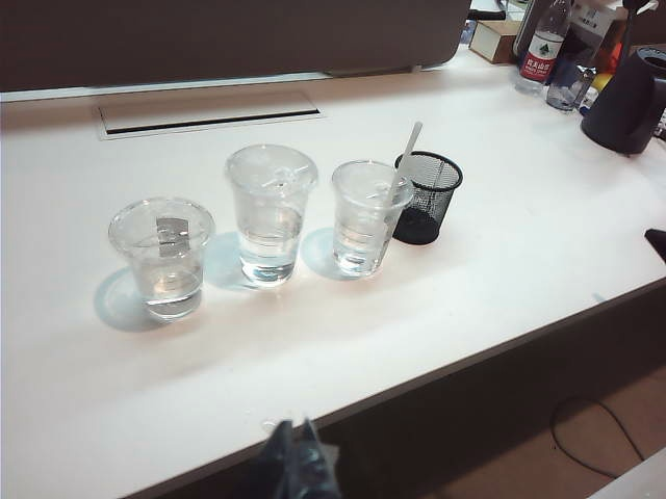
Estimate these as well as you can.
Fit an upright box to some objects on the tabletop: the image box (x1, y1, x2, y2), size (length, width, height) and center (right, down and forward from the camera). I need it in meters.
clear drinking glass: [108, 198, 214, 320], [0.090, 0.073, 0.109], [-0.172, 0.015, 0.498] m

